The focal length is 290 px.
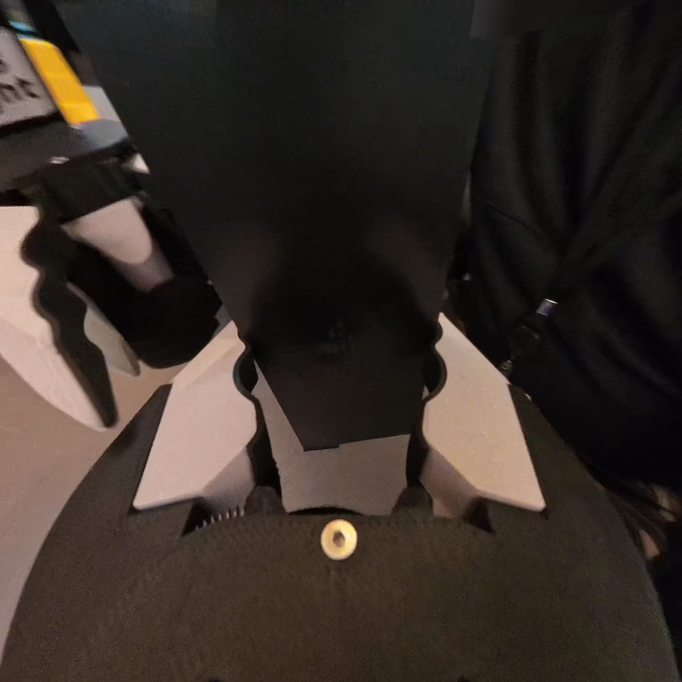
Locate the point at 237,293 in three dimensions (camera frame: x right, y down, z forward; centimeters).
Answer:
(-3.2, -1.5, 9.0)

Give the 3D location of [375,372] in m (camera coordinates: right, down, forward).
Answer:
(0.015, 0.014, 0.124)

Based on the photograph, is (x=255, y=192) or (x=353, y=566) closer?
(x=353, y=566)

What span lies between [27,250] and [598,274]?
13.07 inches

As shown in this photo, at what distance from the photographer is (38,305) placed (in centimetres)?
7.6

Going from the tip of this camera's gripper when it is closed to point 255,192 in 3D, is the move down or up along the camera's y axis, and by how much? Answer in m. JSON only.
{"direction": "up", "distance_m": 0.019}

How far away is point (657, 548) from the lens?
0.950 ft

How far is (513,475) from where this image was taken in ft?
0.207

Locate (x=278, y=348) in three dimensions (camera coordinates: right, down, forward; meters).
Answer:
(-0.024, 0.003, 0.110)

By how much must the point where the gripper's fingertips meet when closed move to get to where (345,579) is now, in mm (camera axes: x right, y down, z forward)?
(1, 53, -107)

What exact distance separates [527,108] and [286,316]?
0.942ft

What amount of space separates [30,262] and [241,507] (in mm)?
98

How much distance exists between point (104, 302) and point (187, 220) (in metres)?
0.089

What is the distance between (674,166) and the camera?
186 mm

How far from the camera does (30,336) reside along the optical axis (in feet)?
0.240

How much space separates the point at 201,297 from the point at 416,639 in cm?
15.2

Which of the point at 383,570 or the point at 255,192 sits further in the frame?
the point at 255,192

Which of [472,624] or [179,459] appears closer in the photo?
[472,624]

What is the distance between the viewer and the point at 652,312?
0.207 m

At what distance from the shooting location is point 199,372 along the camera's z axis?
9.2cm

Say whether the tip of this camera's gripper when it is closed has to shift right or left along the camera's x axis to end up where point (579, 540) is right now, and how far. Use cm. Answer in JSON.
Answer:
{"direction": "right", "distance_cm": 4.4}

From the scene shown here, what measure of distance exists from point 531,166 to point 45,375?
0.331 m

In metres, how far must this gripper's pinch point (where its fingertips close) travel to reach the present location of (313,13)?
0.112

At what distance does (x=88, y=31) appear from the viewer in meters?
0.047

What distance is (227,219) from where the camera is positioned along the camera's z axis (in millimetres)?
71
